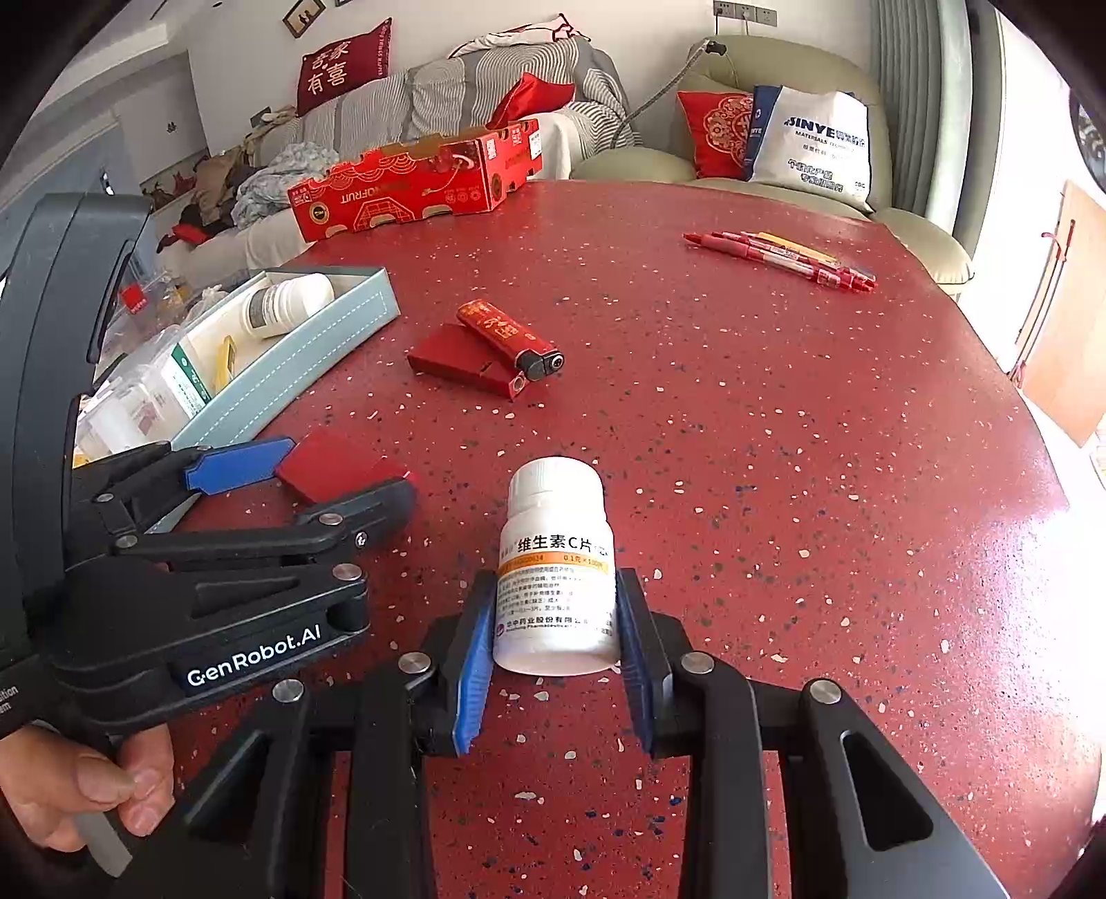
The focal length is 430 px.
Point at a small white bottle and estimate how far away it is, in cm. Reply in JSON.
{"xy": [554, 597], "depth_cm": 9.4}
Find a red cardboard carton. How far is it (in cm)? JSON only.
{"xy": [466, 173], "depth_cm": 36.9}
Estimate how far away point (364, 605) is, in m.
0.088
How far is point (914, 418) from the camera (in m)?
0.164
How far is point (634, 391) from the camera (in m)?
0.189
